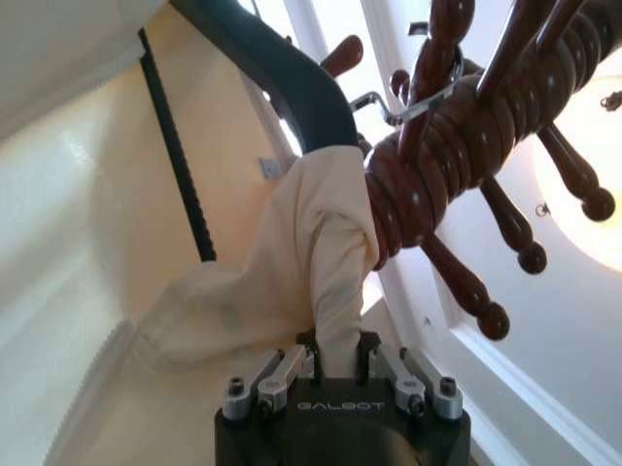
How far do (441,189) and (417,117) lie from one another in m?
0.066

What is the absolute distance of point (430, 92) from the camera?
250 millimetres

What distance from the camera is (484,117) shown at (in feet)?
1.014

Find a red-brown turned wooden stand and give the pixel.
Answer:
[456, 136]

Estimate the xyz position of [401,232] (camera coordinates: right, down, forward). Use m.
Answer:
(0.087, -0.005, 0.313)

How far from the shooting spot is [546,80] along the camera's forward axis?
32.3cm

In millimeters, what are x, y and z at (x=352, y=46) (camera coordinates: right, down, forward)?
(121, -456, 987)

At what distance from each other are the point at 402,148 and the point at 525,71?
15.5cm

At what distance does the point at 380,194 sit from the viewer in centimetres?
30.9

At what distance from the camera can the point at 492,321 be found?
0.315 metres

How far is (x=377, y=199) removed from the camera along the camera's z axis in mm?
308

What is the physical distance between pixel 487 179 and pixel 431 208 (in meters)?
0.084

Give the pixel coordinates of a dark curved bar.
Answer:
(282,73)

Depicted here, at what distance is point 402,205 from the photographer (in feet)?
0.998

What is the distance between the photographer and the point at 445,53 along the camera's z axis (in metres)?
0.226
